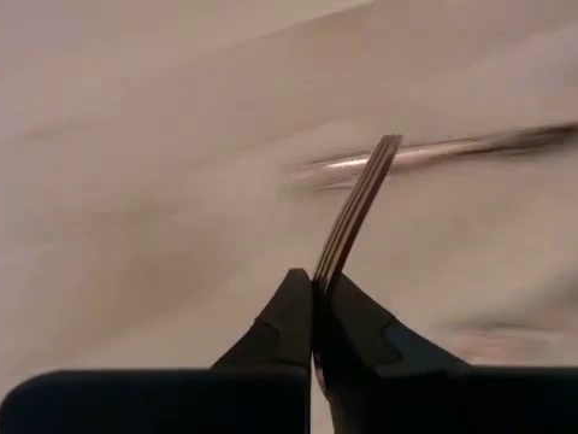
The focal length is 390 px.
Report the depth value at the spot at pixel (401, 251).
In this image, the depth of the spot at pixel (401, 251) is roughly 19 centimetres.
i need the depth for the spot at pixel (161, 346)
Looking through the camera, the spot at pixel (161, 346) is about 15 centimetres away.
How big is the depth gap between the spot at pixel (444, 193) and the spot at pixel (289, 95)?
The depth gap between the spot at pixel (289, 95) and the farther spot at pixel (444, 193) is 3 centimetres.
does the camera sit more than 10 centimetres from the spot at pixel (224, 122)
Answer yes or no.
yes
Looking at this photo, what's the depth of the spot at pixel (78, 18)?
Looking through the camera, the spot at pixel (78, 18) is about 14 centimetres away.
How far back from the lens is the spot at pixel (514, 197)?
The spot at pixel (514, 197) sits 22 centimetres from the camera.
Tell me how far it is between the spot at pixel (78, 18) and the spot at pixel (224, 122).
The 3D distance between the spot at pixel (78, 18) and the spot at pixel (224, 122) comes to 7 centimetres.
